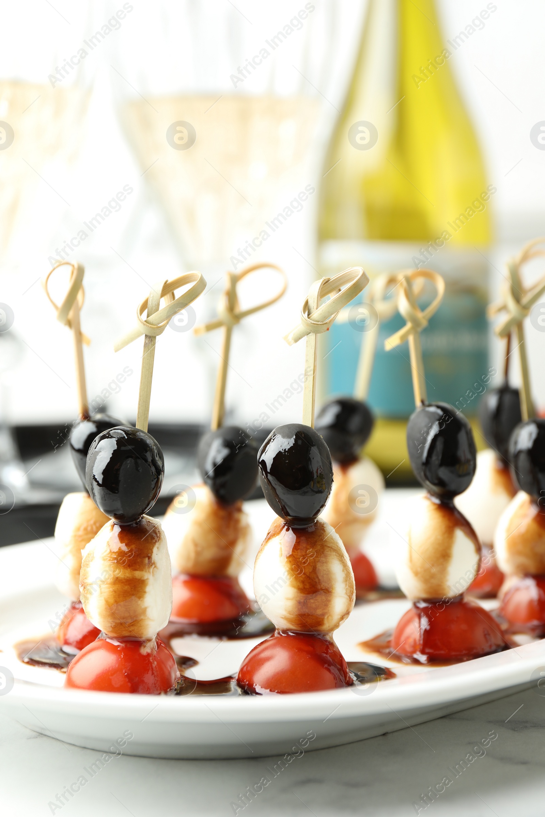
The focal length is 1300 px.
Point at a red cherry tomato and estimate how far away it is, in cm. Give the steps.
Position in the image: (293, 665)
Opposite edges: (240, 668), (345, 662)
Size in pixels = √((345 − 240)² + (668 − 662)²) = 105 px
Physical size ≈ 2.3 cm
Distance from the camera = focal length × physical size / size in pixels = 1300 × 2.3 / 105 = 28.5 cm
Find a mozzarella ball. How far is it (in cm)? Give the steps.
Position in the image: (128, 580)
Opposite edges: (127, 637), (130, 525)
Size in pixels = √((130 − 127)² + (637 − 525)²) = 112 px
Physical size ≈ 2.5 cm
Distance from the camera = focal length × physical size / size in pixels = 1300 × 2.5 / 112 = 29.0 cm
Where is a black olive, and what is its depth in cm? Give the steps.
Position in the image: (296, 473)
Opposite edges: (290, 423), (301, 526)
Size in pixels = √((301 − 290)² + (526 − 423)²) = 104 px
Physical size ≈ 2.3 cm
Distance from the camera = focal length × physical size / size in pixels = 1300 × 2.3 / 104 = 28.7 cm
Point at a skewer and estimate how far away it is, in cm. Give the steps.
Position in the image: (227, 323)
Opposite edges: (211, 428), (253, 265)
Size in pixels = √((253 − 211)² + (428 − 265)²) = 168 px
Physical size ≈ 4.6 cm
Distance from the camera = focal length × physical size / size in pixels = 1300 × 4.6 / 168 = 35.6 cm
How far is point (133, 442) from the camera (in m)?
0.281
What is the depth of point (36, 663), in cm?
31.5
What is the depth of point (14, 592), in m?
0.367
